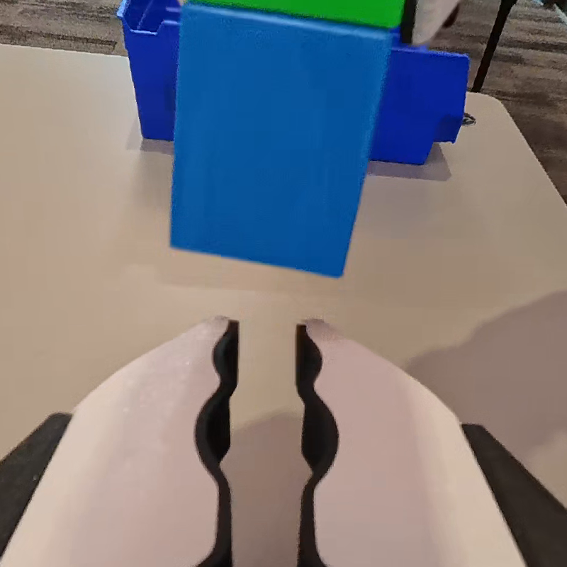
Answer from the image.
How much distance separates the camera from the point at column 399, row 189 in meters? 0.528 m
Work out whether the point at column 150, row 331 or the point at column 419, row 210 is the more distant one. the point at column 419, row 210
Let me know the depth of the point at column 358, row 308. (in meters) 0.396 m
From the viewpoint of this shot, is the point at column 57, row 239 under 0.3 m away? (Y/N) N
